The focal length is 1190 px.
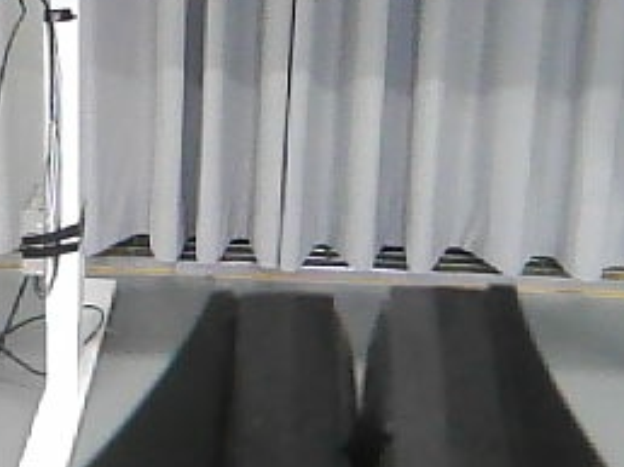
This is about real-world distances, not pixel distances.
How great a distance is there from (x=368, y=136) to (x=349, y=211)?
152mm

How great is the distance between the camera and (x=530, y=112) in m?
2.071

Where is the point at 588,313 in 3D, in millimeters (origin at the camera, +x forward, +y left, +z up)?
(2161, -497, -142)

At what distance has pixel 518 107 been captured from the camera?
2.065 meters

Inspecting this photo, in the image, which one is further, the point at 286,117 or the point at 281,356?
the point at 286,117

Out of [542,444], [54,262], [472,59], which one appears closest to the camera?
[542,444]

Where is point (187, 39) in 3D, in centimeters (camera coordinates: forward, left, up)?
(200.1, 21.1, 32.6)

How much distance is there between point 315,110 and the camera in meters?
2.066

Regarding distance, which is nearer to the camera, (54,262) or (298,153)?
(54,262)

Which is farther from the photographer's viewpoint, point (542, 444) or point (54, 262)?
point (54, 262)

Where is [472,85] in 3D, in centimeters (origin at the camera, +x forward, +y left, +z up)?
(206.6, -28.2, 25.7)

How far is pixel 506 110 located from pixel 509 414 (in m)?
2.015

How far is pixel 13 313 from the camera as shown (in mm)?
2035

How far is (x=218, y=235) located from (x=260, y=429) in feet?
6.768

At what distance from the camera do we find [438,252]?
2201mm

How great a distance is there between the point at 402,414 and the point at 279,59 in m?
1.942

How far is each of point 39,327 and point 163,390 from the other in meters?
1.947

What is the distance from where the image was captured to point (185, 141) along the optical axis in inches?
82.18

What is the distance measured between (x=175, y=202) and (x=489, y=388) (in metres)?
2.034

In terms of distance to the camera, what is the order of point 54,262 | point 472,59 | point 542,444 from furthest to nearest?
point 472,59 > point 54,262 > point 542,444

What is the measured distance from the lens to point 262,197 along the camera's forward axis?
6.951 feet

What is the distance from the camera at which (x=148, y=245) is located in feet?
7.330

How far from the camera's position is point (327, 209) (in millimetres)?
2175
